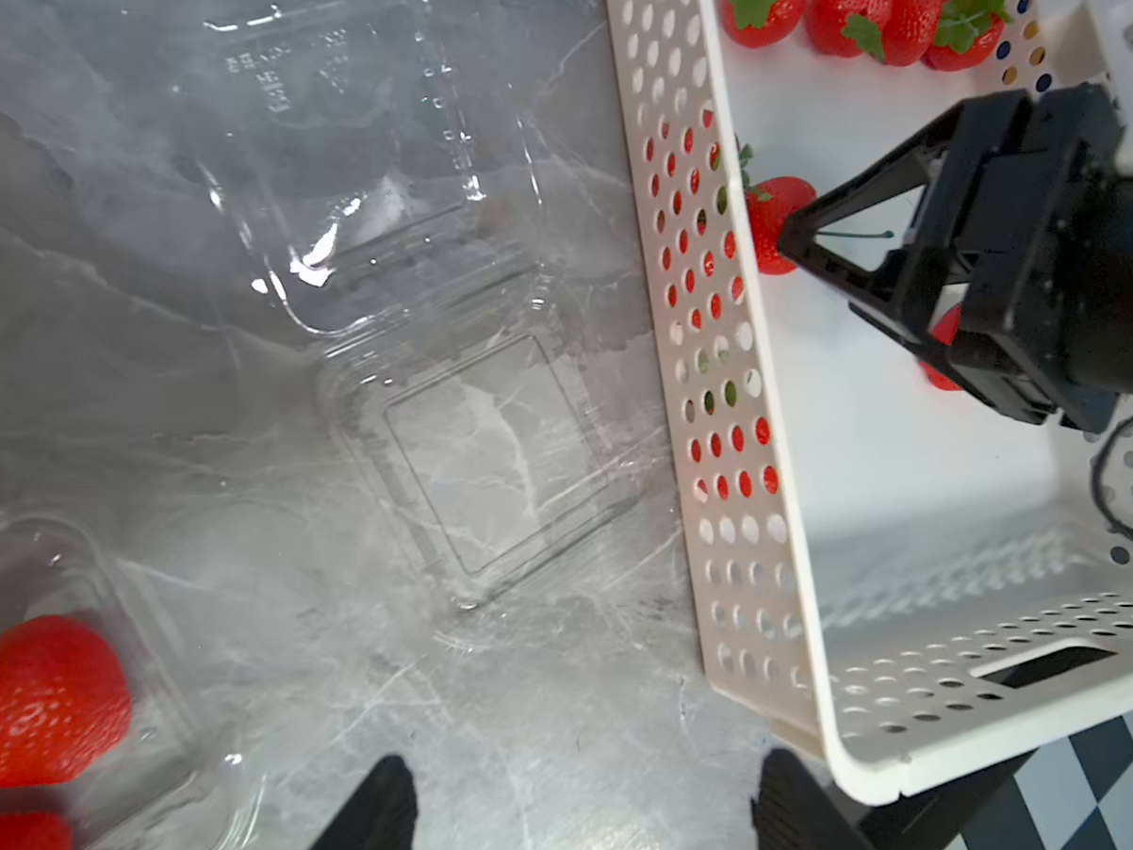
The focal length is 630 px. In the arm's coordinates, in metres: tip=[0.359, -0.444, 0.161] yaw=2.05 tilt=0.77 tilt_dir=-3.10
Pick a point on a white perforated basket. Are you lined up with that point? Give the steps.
White perforated basket: pixel (705, 361)
Where the gripper would land if lowered straight down: (444, 666)
Offset right in the image: about 0.085 m
Offset up in the image: about 0.103 m
Image right, in the arm's axes = (cos(yaw), sin(yaw)) = (cos(2.05), sin(2.05)) = (-0.461, 0.887)
Image up, in the arm's axes = (-sin(yaw), cos(yaw)) = (-0.887, -0.461)
Move = offset right * image right + offset up * image up = 0.085 * (-0.461, 0.887) + 0.103 * (-0.887, -0.461) = (-0.131, 0.028) m
Goal = tip + move = (0.359, -0.444) + (-0.131, 0.028) = (0.228, -0.416) m
Distance to move = sqrt((-0.131)^2 + 0.028^2) = 0.134 m
Lined up (within 0.02 m)? 0.134 >= 0.02, so no
